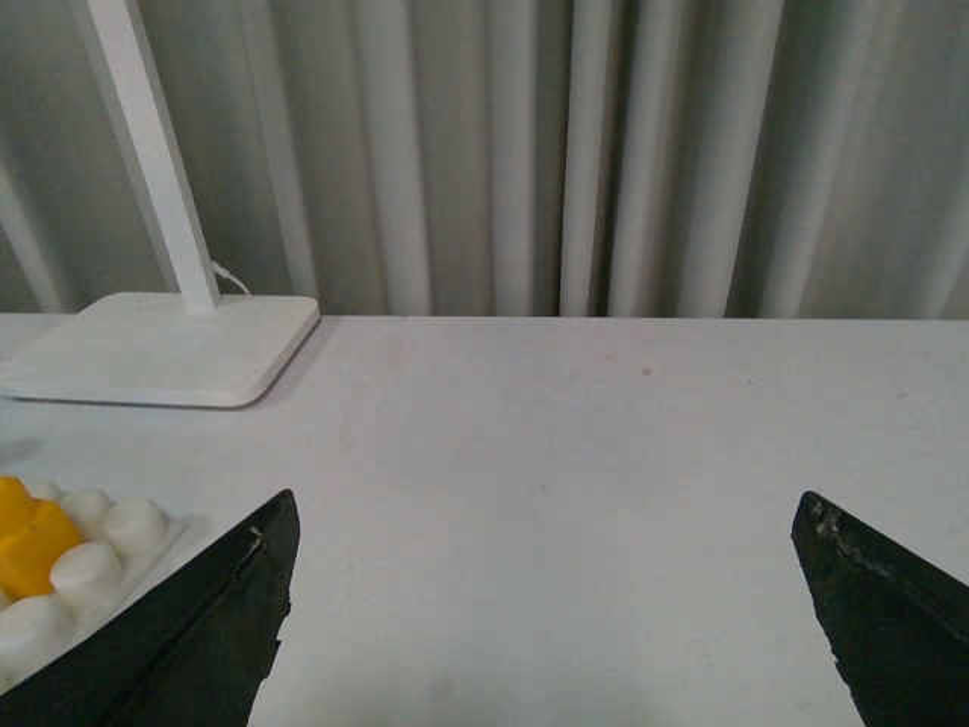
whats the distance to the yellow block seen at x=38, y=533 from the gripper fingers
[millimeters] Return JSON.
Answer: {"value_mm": 274}
